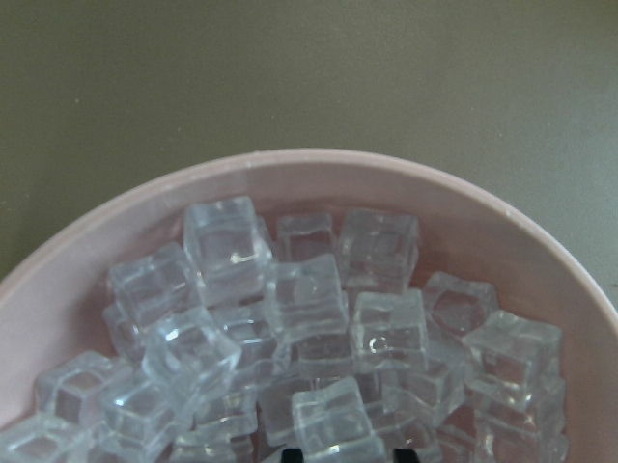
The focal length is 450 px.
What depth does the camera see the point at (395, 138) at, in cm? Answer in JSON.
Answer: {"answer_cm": 22}
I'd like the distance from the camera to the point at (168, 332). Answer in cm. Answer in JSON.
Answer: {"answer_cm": 14}
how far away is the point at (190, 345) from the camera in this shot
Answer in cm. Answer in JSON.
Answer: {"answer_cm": 14}
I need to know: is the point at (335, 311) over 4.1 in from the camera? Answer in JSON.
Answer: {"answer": true}
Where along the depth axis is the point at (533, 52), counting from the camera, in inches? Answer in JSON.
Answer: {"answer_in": 9}
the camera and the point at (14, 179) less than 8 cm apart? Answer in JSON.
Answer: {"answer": false}
